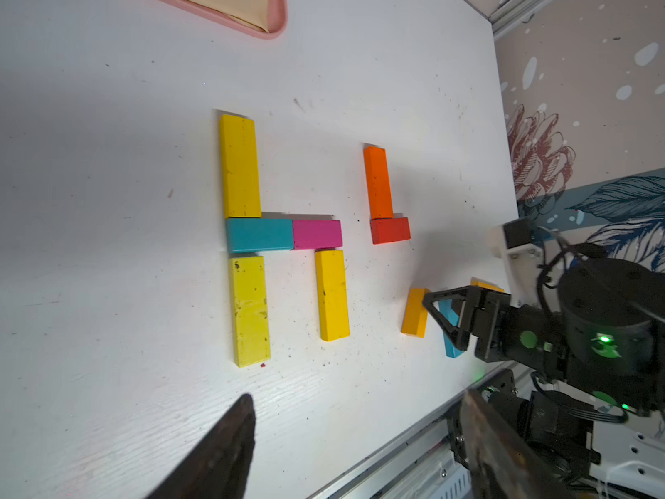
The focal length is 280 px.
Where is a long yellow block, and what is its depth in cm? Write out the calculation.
Pixel: (240, 166)
Endpoints: (236, 116), (243, 217)
Size in the image = sqrt((243 - 236)**2 + (217 - 116)**2) = 101 px
True size ~ 8.9 cm
Distance from the camera = focal length * true size / size in the image = 280 * 8.9 / 101 = 24.7 cm
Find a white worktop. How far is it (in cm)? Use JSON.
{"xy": [87, 216], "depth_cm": 20.0}
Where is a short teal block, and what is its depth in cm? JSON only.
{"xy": [259, 234], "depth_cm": 25.8}
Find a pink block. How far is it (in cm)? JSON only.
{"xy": [317, 234], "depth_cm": 29.6}
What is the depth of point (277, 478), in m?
0.258
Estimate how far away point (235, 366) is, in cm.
24.7
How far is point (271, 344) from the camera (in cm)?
26.8
